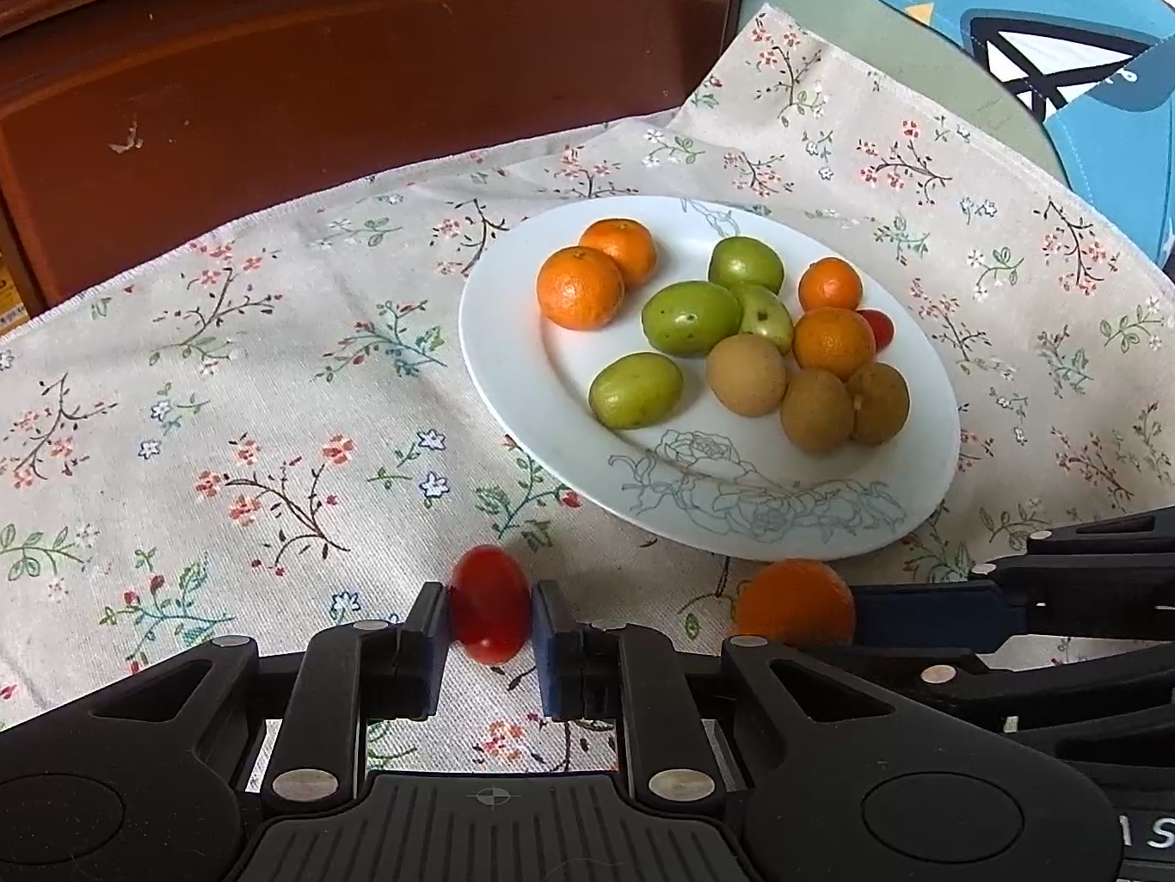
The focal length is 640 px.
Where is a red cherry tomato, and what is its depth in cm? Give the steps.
Position in the image: (489, 613)
Endpoints: (490, 545), (490, 665)
Size in the image = 665 - 545 = 120 px
Actual size ~ 3.0 cm
Depth = focal length * actual size / size in the image = 640 * 3.0 / 120 = 16.0 cm
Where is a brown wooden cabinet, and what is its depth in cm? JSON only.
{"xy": [340, 73], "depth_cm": 25.9}
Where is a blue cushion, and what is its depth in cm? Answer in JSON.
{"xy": [966, 21], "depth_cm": 22.5}
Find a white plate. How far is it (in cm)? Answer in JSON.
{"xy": [519, 357], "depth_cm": 22.4}
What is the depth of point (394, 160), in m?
0.310
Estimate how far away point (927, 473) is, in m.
0.192
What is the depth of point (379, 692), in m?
0.102
